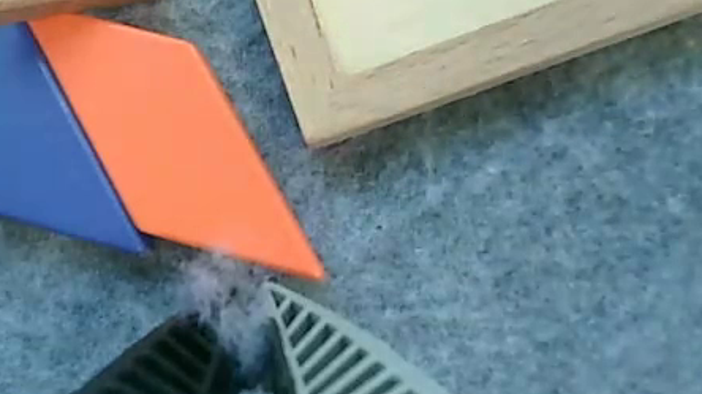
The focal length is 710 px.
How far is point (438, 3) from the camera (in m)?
0.131
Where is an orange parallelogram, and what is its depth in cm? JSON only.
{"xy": [192, 181], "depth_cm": 12.6}
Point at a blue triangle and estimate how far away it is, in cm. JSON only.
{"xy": [2, 149], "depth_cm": 12.9}
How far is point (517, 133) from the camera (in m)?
0.131
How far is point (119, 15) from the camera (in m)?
0.137
